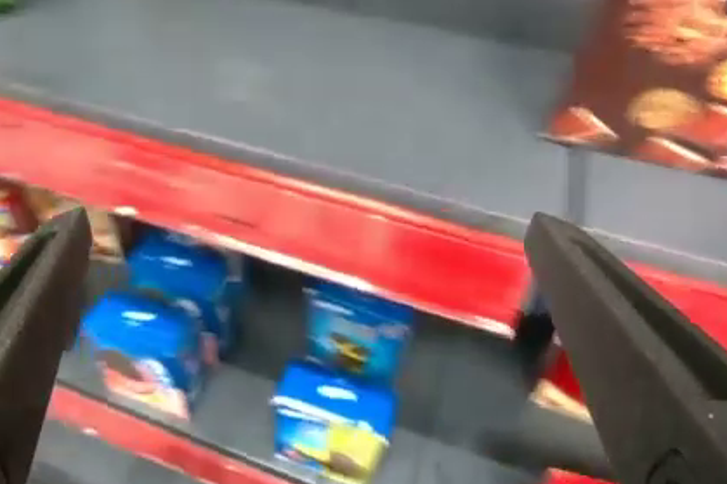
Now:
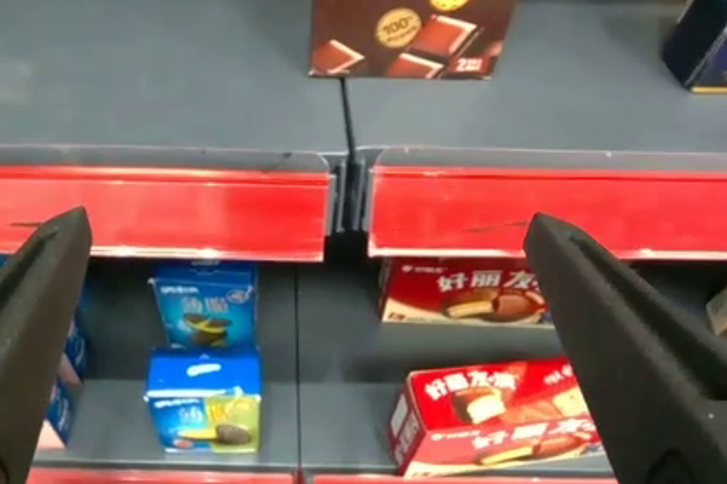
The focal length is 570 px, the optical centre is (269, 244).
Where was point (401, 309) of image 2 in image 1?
[557, 396]
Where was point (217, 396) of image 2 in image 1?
[342, 423]
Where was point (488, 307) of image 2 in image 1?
hidden
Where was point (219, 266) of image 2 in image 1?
[377, 298]
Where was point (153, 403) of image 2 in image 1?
[277, 408]
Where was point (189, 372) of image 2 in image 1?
[320, 390]
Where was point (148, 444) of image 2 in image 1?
[261, 444]
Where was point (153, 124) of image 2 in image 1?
[364, 152]
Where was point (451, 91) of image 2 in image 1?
[706, 189]
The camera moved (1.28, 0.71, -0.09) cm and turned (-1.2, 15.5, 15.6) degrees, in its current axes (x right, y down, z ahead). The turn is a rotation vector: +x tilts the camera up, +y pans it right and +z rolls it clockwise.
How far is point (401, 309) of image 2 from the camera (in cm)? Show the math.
In image 1: (557, 396)
Lens distortion: small
With the camera's turn undone = (557, 396) rotated by (1.2, -15.5, -15.6) degrees = (409, 314)
Parallax in x = 409 − 401 = 8 px, too small to triangulate
Depth ≈ 67.1 cm
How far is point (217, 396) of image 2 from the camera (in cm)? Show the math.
In image 1: (342, 423)
Lens distortion: small
With the camera's turn undone = (342, 423) rotated by (1.2, -15.5, -15.6) degrees = (232, 404)
Parallax in x = 232 − 217 = 15 px
Pixels from centre = 232 − 269 = -37 px
Depth = (focal length × move right − pixels from centre × move ahead) / parallax = (570 × 1.28 − (-37) × (-0.09)) / 15 = (729.6 − 3.33) / 15 = 726.27 / 15 = 48.4 cm
